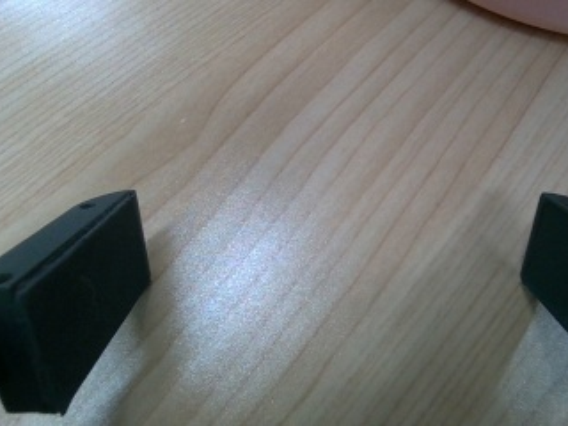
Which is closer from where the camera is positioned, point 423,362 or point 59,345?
point 59,345

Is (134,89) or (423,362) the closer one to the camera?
(423,362)

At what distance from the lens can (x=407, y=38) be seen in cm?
13.0

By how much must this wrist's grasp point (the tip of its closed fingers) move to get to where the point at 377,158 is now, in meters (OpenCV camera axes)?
(0.010, -0.018, 0.002)

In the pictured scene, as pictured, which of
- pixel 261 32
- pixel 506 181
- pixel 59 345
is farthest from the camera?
pixel 261 32

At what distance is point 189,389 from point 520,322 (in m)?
0.08

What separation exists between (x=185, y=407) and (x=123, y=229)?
4.3 centimetres

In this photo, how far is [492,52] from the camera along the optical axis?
126 millimetres

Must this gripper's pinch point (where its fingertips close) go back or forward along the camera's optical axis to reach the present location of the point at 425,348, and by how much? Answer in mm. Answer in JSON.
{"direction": "back", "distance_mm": 19}

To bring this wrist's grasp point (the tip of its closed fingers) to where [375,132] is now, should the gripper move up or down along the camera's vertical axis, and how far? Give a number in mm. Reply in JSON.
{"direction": "up", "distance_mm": 27}

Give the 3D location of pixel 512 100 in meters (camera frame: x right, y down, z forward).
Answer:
(0.073, -0.036, 0.118)

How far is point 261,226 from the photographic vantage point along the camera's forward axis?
106 millimetres

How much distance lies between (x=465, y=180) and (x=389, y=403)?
0.06m

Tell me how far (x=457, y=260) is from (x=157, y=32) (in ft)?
0.40

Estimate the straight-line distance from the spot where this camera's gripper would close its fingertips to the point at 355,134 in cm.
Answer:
2.7

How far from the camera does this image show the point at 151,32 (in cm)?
13.5

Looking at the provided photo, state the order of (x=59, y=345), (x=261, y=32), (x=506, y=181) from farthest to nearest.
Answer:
(x=261, y=32) → (x=506, y=181) → (x=59, y=345)

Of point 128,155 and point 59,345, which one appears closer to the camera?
point 59,345

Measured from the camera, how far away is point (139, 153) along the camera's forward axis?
0.383 ft

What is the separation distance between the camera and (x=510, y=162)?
110mm

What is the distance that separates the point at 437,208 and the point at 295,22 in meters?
0.08

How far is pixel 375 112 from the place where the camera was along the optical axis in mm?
119

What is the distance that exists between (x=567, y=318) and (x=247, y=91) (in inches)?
4.10

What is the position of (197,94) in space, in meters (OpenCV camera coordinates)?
(-0.027, -0.037, 0.124)

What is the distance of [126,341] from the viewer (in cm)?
9.6

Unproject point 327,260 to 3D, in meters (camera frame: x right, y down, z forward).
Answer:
(0.012, 0.012, 0.101)

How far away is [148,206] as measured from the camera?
110mm
